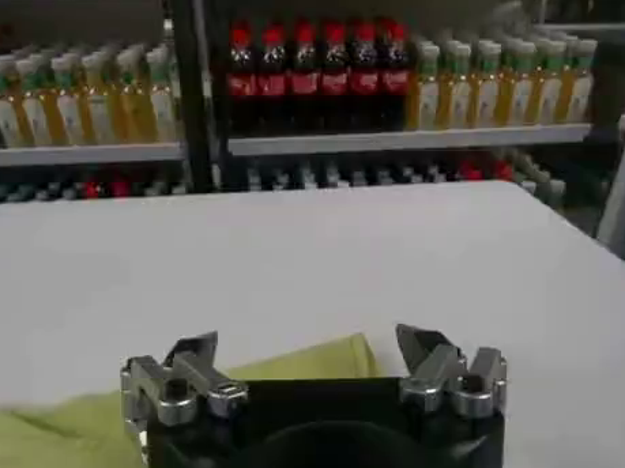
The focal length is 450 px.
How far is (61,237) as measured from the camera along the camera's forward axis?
0.507m

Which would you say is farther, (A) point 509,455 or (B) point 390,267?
(B) point 390,267

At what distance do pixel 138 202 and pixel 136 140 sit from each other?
0.556 meters

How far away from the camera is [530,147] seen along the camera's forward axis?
4.494 ft

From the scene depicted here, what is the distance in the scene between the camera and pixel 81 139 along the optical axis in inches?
41.96

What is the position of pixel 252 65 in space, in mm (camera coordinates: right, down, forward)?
(-138, -384, 1038)

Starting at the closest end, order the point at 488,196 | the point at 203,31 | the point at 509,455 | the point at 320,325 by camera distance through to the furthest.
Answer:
the point at 509,455 < the point at 320,325 < the point at 488,196 < the point at 203,31

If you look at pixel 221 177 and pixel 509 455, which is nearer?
pixel 509 455

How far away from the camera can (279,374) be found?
0.314 m

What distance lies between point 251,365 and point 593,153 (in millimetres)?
1155

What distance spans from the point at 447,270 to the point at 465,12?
1.146 metres

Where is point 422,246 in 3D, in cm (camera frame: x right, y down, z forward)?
(11.8, 1.4, 48.6)

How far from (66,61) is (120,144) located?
0.214 meters

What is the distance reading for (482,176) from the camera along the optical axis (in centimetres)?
119.1

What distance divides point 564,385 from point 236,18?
3.977 feet

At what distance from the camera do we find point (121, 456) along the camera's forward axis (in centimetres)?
25.5

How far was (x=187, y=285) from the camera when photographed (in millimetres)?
422

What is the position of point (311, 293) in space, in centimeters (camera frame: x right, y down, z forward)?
(-0.2, 5.4, 41.0)

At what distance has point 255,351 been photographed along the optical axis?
0.341m

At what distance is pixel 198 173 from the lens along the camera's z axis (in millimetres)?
1016

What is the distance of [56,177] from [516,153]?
4.484 feet

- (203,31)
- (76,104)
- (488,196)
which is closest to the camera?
(488,196)

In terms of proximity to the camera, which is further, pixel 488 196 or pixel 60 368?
pixel 488 196
